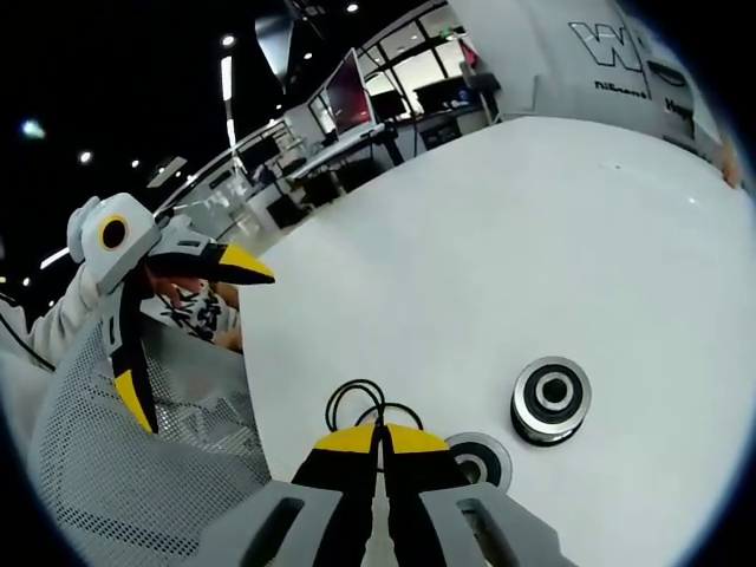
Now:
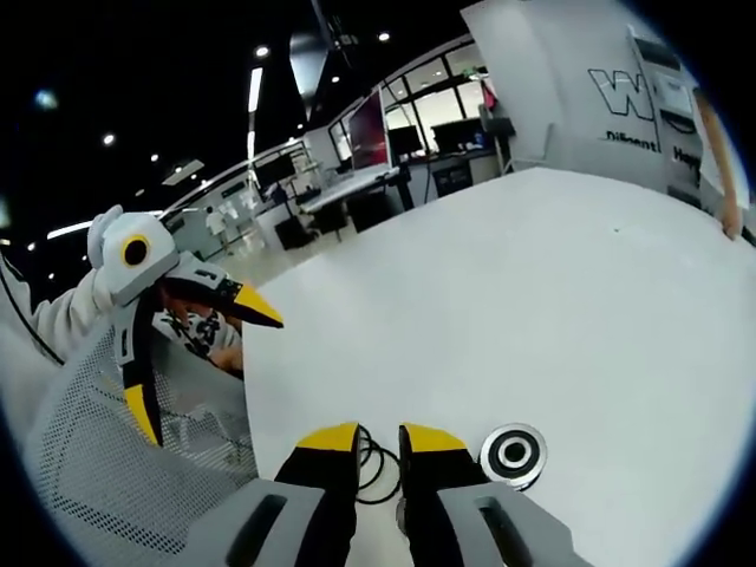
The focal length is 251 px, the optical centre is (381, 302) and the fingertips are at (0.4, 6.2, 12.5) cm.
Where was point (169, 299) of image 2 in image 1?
[156, 280]
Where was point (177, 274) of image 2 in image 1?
[160, 250]
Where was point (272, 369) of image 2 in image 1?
[272, 333]
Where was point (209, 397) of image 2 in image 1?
[216, 380]
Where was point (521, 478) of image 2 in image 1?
[565, 422]
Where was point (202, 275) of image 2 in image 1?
[186, 245]
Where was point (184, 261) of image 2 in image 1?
[167, 236]
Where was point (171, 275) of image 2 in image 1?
[154, 253]
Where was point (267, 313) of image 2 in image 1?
[256, 269]
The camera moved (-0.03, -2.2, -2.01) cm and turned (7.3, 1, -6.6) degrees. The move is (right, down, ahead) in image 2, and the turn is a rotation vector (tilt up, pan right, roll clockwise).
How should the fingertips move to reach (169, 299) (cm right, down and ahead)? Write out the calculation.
Same point in image 1: (156, 280)
Lens distortion: too large to triangulate
Depth ≈ 19.0 cm
Right of the camera ≈ -21.8 cm
Down from the camera ≈ -0.3 cm
From the fingertips = (right, down, depth) − fingertips = (-21.8, -0.3, 19.0) − (0.4, 6.2, 12.5) = (-22.2, -6.5, 6.5) cm
Between the fingers? no
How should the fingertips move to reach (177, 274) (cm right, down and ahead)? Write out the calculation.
Same point in image 1: (160, 250)
Lens distortion: too large to triangulate
Depth ≈ 17.4 cm
Right of the camera ≈ -18.8 cm
Down from the camera ≈ -2.5 cm
From the fingertips = (right, down, depth) − fingertips = (-18.8, -2.5, 17.4) − (0.4, 6.2, 12.5) = (-19.2, -8.7, 4.9) cm
Between the fingers? no
